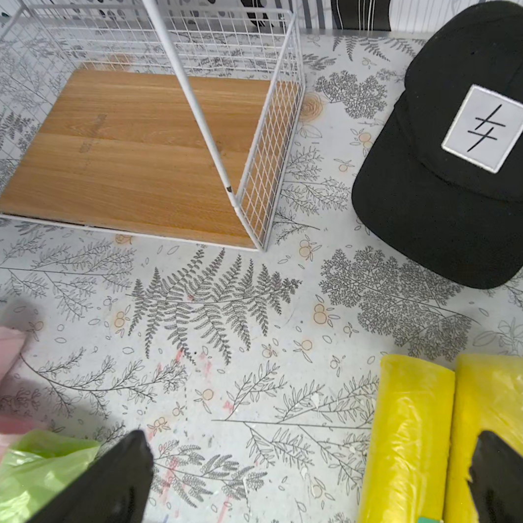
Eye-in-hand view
(1) If you crop this photo from the top edge downward, is the yellow roll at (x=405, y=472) the last of the two to be cut away, compared with the black cap at (x=465, y=217)?
[A] yes
[B] no
Solution: [A]
(2) For the yellow roll to come early in a sideways sweep across the picture, which side should the sweep start on, right or left?
[A] right
[B] left
Solution: [A]
(3) If someone said the camera shows the yellow roll on the gripper's right, would you agree or disagree?
[A] disagree
[B] agree
Solution: [B]
